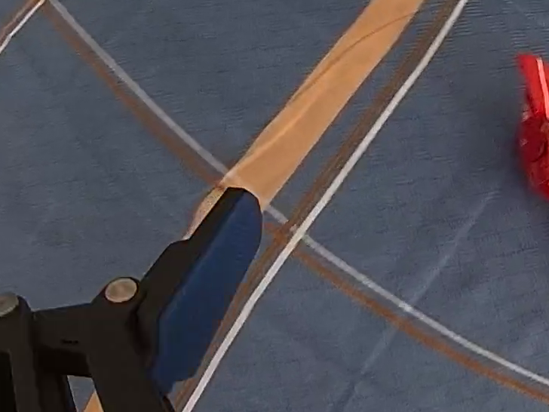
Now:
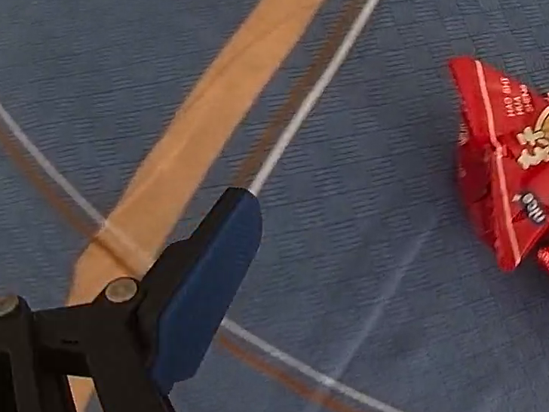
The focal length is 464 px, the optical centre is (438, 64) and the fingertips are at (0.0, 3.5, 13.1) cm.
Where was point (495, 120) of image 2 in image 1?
out of view
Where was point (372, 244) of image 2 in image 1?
[448, 198]
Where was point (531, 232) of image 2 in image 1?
out of view
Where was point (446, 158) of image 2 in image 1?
[509, 135]
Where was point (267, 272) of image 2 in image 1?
[365, 215]
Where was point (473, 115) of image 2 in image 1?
[534, 95]
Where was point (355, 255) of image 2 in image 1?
[434, 206]
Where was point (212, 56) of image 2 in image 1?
[326, 49]
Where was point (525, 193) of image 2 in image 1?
out of view
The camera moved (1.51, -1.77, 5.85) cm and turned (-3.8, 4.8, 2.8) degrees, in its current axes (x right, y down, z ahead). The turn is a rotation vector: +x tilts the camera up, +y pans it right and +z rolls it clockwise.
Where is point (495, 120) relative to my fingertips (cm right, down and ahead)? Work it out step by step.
Same point in image 1: out of view, so can't triangulate
Depth by eye ≈ 15.5 cm
Right of the camera = (x − centre x) × depth / focal length = (495 − 438) × 15.5 / 464 = 1.9 cm
Down from the camera = (y − centre y) × depth / focal length = (120 − 64) × 15.5 / 464 = 1.9 cm
Offset = (right, down, depth) − fingertips = (1.9, 1.9, 15.5) − (0.0, 3.5, 13.1) = (1.9, -1.6, 2.4) cm
Between the fingers? no
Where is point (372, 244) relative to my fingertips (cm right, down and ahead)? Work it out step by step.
Same point in image 1: (448, 198)
Lens distortion: too large to triangulate
Depth by eye ≈ 16.8 cm
Right of the camera ≈ -2.5 cm
Down from the camera ≈ 6.9 cm
Offset = (right, down, depth) − fingertips = (-2.5, 6.9, 16.8) − (0.0, 3.5, 13.1) = (-2.5, 3.4, 3.7) cm
Between the fingers? no
